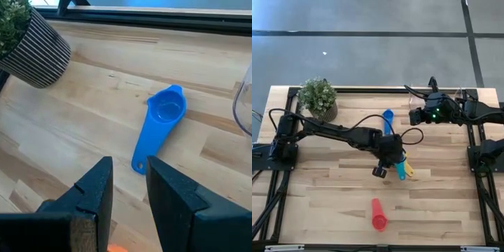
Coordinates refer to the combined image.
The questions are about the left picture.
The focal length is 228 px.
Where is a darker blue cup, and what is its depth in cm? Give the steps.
Location: (162, 115)
Opposite edges: (131, 159), (180, 85)
Size in the image = √((180 - 131)² + (159 - 85)²) = 89 px
Physical size ≈ 12.7 cm
Depth = focal length × physical size / size in the image = 228 × 12.7 / 89 = 32.5 cm
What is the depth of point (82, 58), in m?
0.478
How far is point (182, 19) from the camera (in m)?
0.371
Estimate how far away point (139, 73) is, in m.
0.392
